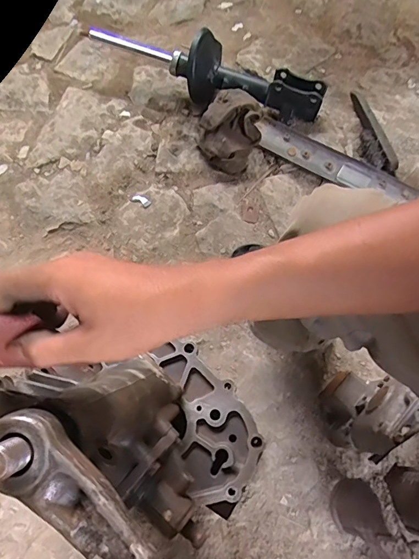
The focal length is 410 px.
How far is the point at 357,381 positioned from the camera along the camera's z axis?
2.278 ft

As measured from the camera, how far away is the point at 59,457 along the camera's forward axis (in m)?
0.244

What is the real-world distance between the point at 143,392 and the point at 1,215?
0.721 meters

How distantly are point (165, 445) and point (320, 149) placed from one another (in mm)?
750

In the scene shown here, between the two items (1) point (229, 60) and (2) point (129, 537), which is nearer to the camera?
(2) point (129, 537)

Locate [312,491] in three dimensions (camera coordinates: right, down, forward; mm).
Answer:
(175, 362, 706)

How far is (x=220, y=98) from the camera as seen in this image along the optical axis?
89.5cm

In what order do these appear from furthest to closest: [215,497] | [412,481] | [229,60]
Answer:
1. [229,60]
2. [412,481]
3. [215,497]

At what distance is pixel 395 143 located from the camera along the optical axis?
98.8cm

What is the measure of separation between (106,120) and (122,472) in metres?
0.864

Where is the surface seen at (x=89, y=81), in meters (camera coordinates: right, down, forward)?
(-0.315, -0.519, 1.081)

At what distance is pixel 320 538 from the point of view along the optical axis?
0.684 meters

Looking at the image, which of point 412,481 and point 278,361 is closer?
point 412,481

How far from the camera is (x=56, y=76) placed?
3.546 ft

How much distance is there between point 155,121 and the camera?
40.26 inches

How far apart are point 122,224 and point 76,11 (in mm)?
708

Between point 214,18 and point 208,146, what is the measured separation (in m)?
0.484

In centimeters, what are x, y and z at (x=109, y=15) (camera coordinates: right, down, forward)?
(-28.0, -73.9, 115.8)

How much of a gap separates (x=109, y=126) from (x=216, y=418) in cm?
79.2

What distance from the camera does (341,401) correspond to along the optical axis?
68.6 cm

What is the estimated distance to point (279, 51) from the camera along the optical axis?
1059mm

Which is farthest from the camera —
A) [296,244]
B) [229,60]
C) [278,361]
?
[229,60]

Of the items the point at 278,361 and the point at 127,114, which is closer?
the point at 278,361
